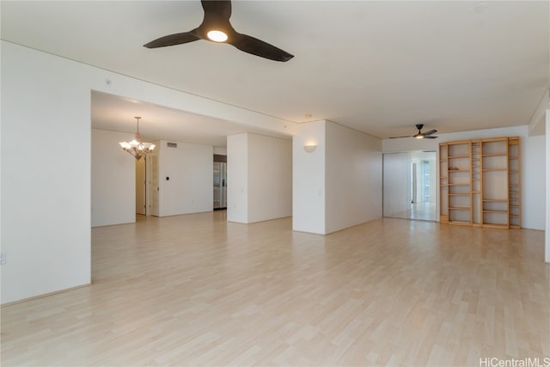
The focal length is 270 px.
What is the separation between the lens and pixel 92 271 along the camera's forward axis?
388 cm

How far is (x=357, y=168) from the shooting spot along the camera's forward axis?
7.89 meters

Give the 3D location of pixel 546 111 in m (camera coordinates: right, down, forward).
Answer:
(4.22, -1.12, 4.24)

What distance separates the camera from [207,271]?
3936 millimetres

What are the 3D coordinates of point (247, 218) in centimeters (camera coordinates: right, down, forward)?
(-79, 103, 802)

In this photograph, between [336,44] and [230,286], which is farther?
[230,286]

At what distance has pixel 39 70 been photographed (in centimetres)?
303

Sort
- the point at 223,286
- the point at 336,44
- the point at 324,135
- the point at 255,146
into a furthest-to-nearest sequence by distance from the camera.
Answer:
the point at 255,146 > the point at 324,135 > the point at 223,286 > the point at 336,44

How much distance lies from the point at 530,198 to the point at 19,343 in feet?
32.9

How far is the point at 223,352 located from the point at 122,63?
335cm

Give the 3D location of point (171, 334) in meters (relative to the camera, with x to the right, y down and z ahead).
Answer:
(-0.88, 1.29, 2.33)

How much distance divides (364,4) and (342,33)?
1.47ft

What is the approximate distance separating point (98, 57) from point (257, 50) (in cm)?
211

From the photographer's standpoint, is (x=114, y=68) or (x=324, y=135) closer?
(x=114, y=68)

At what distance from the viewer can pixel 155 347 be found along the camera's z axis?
7.04 ft

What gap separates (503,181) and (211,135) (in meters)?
8.32

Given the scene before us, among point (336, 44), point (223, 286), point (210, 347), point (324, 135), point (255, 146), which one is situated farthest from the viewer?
point (255, 146)

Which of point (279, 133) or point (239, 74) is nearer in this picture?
point (239, 74)

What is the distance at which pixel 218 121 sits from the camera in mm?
6098

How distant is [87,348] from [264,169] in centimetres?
671

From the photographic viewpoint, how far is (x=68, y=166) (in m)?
3.22

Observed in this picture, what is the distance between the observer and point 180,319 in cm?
258

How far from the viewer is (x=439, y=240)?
5910mm
